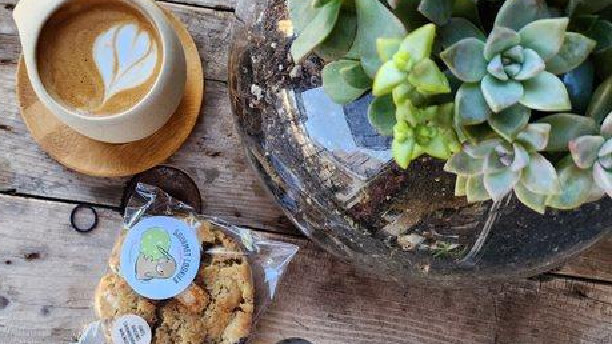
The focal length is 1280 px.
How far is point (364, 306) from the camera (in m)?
0.958
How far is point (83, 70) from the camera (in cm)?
90.4
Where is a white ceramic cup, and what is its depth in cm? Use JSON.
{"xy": [136, 114], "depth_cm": 88.2}
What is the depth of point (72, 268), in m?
0.968
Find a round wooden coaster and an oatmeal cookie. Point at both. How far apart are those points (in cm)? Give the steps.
Round wooden coaster: at (115, 154), depth ≈ 96.0 cm
Oatmeal cookie: at (191, 311), depth ≈ 94.0 cm
Offset in the image plane ≈ 13.0 cm
Depth offset = 96.0 - 94.0 = 2.0 cm
Total distance = √(offset in the image plane² + depth offset²) = √(13.0² + 2.0²) = 13.2 cm
